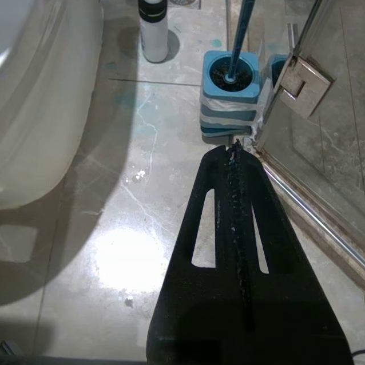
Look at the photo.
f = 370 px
Question: Which sits in front relative to the camera, the white bottle @ (153,17) or the brush stand @ (230,95)?
a: the white bottle
b: the brush stand
Answer: b

Question: 30 centimetres: is the spot at (6,321) farther than that from the camera?
a: Yes
b: No
Answer: a

Question: I'd like the distance from the camera to the spot at (110,78).
a: 273.9 centimetres
b: 85.3 centimetres
c: 47.6 centimetres
d: 152.8 centimetres
Answer: b

Question: I want the one farther from the camera, the spot at (135,74) or the spot at (73,290).
a: the spot at (73,290)
b: the spot at (135,74)
Answer: b

